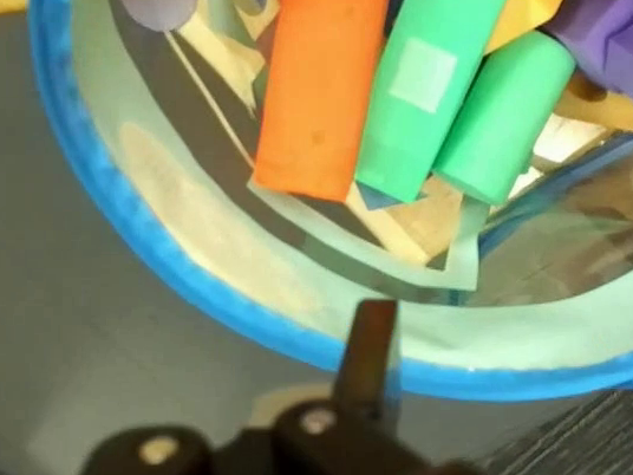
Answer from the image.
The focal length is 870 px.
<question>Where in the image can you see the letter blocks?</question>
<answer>I can't see the letter blocks here.</answer>
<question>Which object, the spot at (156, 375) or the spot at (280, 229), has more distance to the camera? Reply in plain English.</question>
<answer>The spot at (156, 375), by depth.</answer>
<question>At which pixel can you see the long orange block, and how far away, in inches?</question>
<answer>(340, 15), 13 inches</answer>
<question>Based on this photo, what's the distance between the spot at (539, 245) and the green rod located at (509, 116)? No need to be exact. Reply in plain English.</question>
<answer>I'd say 2 inches.</answer>
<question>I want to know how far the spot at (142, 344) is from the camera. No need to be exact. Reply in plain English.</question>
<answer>About 88 inches.</answer>
